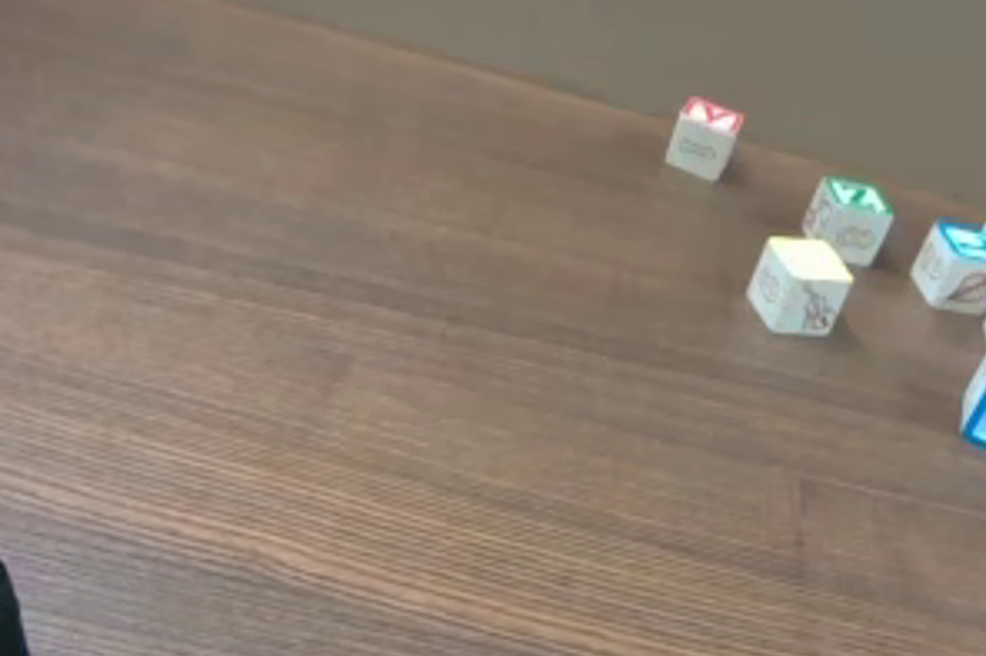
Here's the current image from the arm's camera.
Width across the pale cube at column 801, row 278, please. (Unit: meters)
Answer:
0.038
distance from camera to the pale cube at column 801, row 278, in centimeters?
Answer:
45.4
